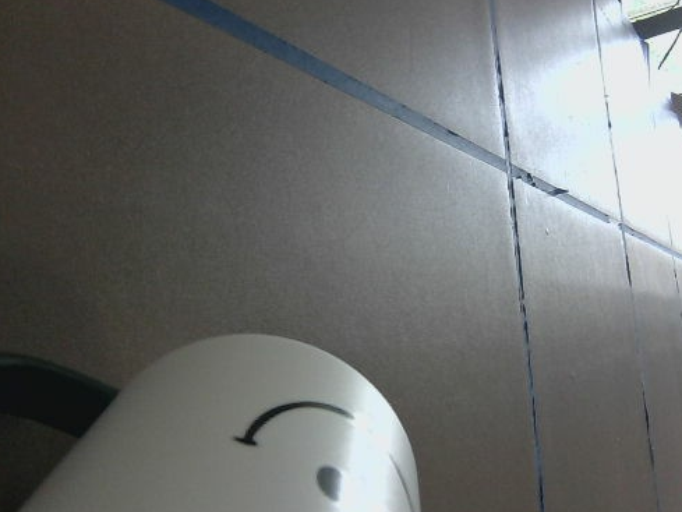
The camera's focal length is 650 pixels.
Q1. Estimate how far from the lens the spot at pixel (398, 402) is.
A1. 12.7 inches

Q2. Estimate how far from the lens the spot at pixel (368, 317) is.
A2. 12.2 inches

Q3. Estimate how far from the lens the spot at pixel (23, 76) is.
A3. 7.2 inches

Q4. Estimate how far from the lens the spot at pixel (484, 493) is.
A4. 15.2 inches

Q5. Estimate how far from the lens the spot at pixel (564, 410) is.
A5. 20.6 inches

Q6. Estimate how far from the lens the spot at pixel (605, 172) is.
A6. 29.9 inches

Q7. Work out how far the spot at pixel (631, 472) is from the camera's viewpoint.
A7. 26.3 inches

